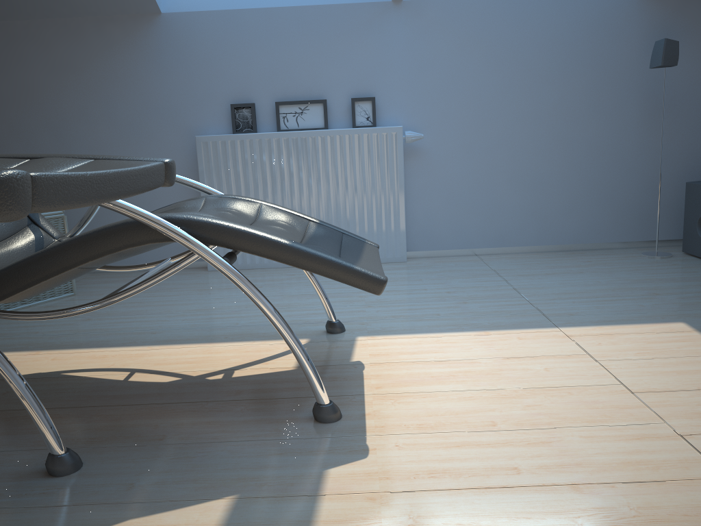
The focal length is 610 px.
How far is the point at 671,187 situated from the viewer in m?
3.67

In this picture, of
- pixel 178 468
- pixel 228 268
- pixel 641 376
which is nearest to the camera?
pixel 178 468

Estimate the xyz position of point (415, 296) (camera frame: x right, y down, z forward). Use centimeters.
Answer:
(30, 15, 282)

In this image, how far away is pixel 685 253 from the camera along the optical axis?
349cm

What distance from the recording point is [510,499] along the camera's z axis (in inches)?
47.1

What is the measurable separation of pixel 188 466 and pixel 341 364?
2.29 feet

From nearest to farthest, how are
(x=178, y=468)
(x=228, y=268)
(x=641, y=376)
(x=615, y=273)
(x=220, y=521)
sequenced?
(x=220, y=521), (x=178, y=468), (x=228, y=268), (x=641, y=376), (x=615, y=273)

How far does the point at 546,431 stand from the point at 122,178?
3.67ft

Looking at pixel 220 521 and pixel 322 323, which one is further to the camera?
pixel 322 323

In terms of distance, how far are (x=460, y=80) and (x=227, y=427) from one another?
2.67 metres

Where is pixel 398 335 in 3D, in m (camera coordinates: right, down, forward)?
(0.18, 0.27, 2.25)

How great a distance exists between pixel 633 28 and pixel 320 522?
3432 millimetres

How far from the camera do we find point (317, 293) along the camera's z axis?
7.56 feet

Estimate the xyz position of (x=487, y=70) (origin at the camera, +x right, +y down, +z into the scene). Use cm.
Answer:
(80, -113, 355)

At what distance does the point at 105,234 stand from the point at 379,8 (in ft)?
8.27

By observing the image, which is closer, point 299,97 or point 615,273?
point 615,273

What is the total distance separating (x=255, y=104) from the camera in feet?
11.7

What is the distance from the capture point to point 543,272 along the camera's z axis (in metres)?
3.19

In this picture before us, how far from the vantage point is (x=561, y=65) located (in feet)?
11.6

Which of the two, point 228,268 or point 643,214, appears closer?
point 228,268

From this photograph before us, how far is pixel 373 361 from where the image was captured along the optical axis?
1992mm

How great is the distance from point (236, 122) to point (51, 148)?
3.74 feet

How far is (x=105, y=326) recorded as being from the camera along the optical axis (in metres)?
2.57
